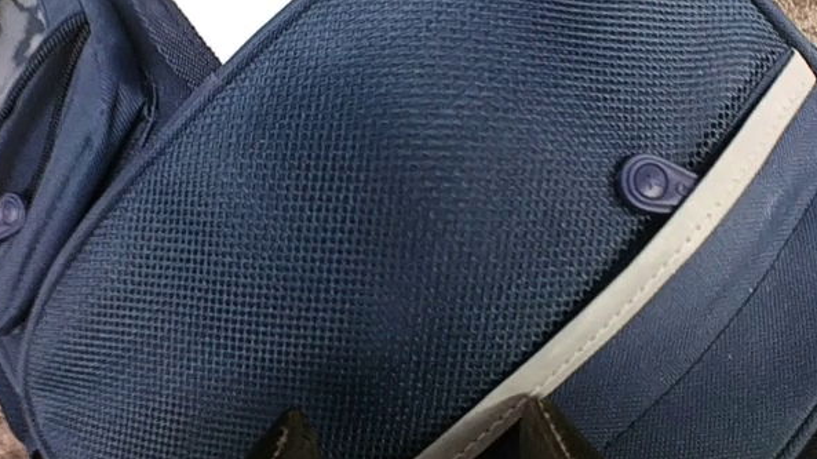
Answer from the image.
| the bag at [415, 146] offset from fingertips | left 0.1 cm, up 5.3 cm, forward 3.0 cm |
